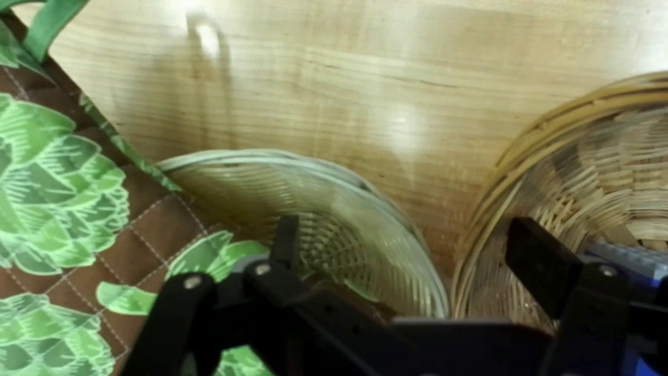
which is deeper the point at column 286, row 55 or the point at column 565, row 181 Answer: The point at column 286, row 55
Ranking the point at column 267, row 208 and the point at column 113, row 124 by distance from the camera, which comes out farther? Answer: The point at column 113, row 124
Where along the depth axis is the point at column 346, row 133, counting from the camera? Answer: 203 mm
